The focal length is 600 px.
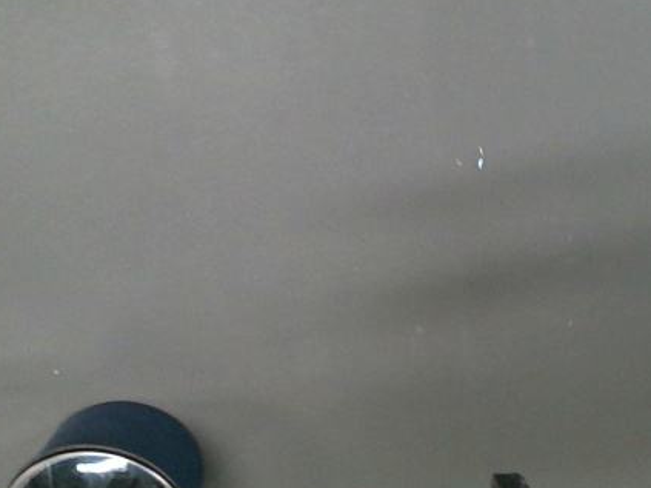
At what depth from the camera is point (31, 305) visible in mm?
567

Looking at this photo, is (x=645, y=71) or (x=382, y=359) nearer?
(x=645, y=71)

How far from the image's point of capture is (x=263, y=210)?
1.762ft

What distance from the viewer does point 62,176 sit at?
0.532 metres

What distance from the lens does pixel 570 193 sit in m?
0.527

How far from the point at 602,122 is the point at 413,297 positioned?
226 mm

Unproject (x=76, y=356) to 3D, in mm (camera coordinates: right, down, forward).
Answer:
(-240, 109, 581)

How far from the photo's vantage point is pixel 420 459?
1.992 ft

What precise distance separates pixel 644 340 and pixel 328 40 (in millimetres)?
411

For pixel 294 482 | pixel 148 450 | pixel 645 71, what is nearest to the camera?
pixel 645 71

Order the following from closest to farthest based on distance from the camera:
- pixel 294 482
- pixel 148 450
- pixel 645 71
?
pixel 645 71 → pixel 148 450 → pixel 294 482

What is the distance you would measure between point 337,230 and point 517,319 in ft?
0.637

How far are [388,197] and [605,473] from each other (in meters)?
0.385

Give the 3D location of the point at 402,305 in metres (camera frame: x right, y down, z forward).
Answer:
(0.073, 0.059, 0.560)

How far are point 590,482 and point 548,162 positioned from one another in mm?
354

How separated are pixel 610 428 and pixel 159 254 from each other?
1.589 feet

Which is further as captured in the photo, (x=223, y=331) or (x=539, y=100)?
(x=223, y=331)

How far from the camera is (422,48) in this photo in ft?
1.633

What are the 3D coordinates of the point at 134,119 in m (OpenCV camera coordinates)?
(-0.159, -0.104, 0.518)

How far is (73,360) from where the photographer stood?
0.582 meters

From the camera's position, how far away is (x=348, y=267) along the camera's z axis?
0.550m

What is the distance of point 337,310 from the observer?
1.846 feet

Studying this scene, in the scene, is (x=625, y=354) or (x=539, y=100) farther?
(x=625, y=354)
